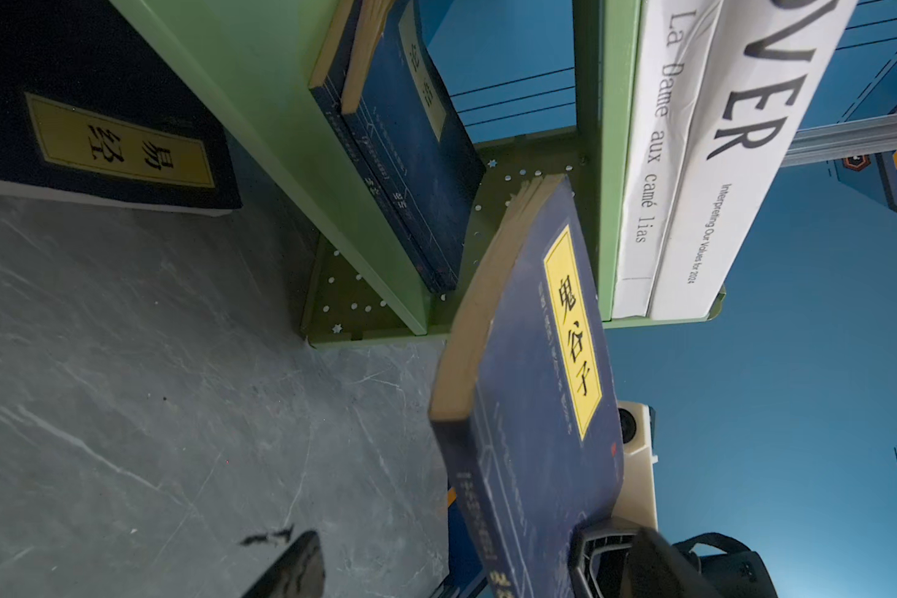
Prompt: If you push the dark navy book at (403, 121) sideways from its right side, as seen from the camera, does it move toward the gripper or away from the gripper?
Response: Away from the gripper

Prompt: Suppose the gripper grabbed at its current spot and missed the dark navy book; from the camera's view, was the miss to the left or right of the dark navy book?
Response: Right

